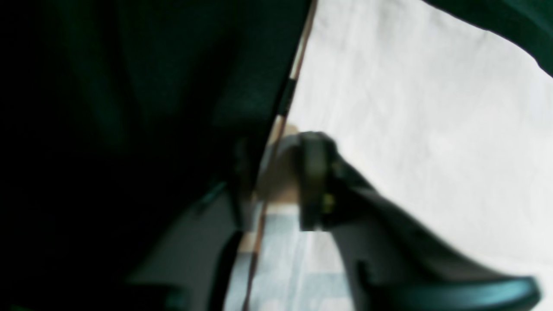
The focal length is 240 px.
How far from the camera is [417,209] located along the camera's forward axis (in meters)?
0.14

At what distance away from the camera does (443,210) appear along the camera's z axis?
0.14 metres

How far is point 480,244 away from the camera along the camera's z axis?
146 millimetres

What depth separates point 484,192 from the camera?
147 mm

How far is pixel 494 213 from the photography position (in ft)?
0.48

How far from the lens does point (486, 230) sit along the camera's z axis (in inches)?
5.77

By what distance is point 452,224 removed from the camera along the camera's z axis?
14.6 centimetres
